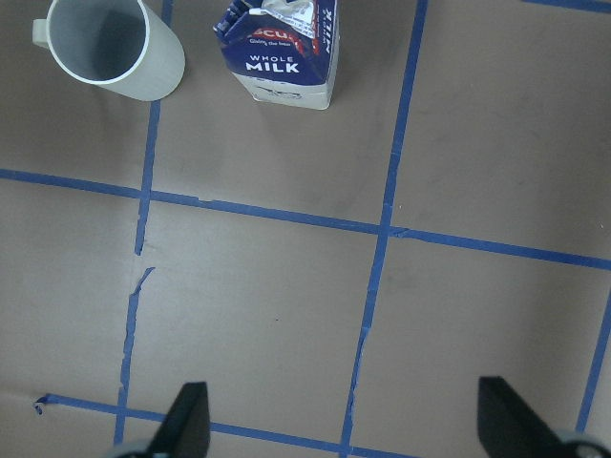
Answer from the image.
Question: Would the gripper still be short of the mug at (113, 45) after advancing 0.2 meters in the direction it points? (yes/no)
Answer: Yes.

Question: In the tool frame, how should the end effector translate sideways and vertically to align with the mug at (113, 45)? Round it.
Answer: Go 20 centimeters left and 21 centimeters up.

